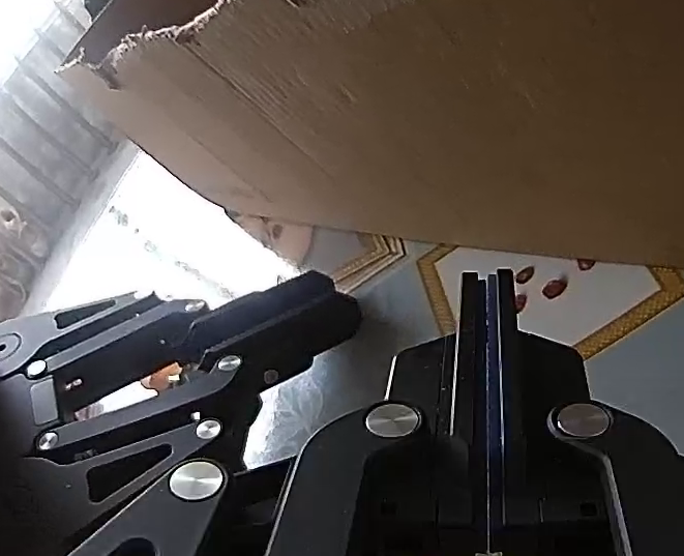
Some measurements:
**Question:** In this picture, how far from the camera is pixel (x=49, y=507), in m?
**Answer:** about 0.147 m

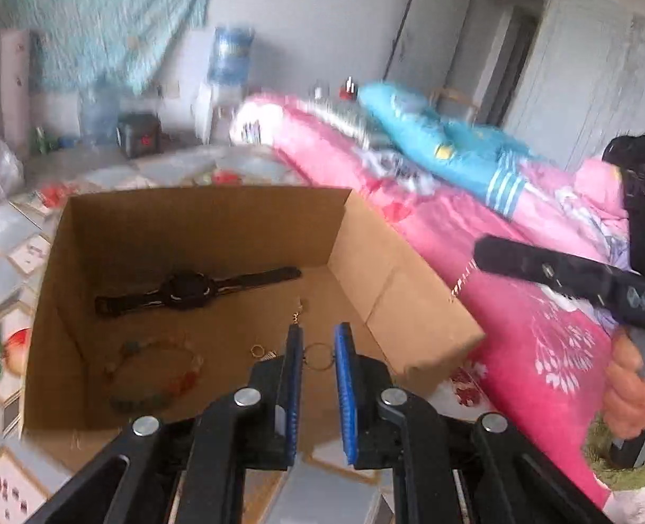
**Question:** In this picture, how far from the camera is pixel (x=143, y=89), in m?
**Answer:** about 1.481 m

